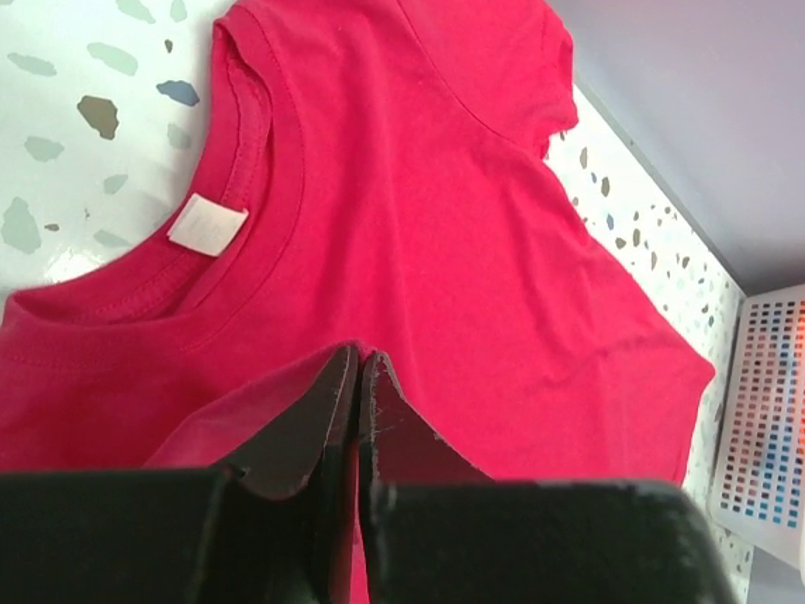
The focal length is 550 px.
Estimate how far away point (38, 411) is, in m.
0.213
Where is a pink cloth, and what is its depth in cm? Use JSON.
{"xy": [390, 82], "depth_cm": 33.8}
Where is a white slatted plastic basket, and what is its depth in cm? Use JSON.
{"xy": [769, 455], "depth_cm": 58.5}
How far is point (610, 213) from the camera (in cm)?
50.2
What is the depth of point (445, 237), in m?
0.368
